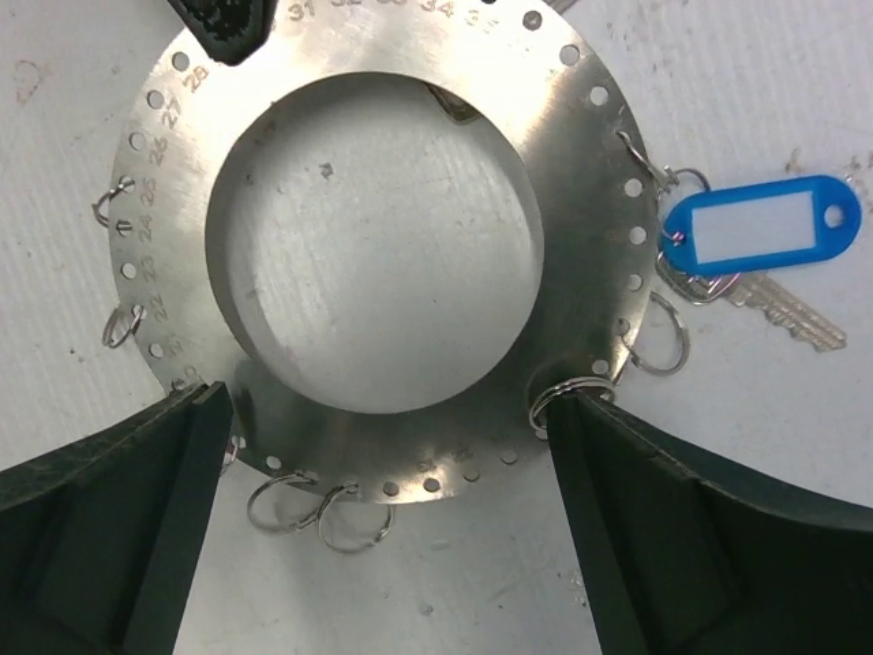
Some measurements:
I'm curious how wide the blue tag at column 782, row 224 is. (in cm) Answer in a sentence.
A gripper closing on the blue tag at column 782, row 224 needs an opening of about 2.2 centimeters.
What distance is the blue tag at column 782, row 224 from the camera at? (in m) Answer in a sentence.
The estimated depth of the blue tag at column 782, row 224 from the camera is 0.152 meters.
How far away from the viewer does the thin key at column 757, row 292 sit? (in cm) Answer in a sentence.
From where the picture was taken, the thin key at column 757, row 292 is about 15.6 centimeters away.
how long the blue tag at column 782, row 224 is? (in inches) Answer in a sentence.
At its longest, the blue tag at column 782, row 224 measures roughly 2.0 inches.
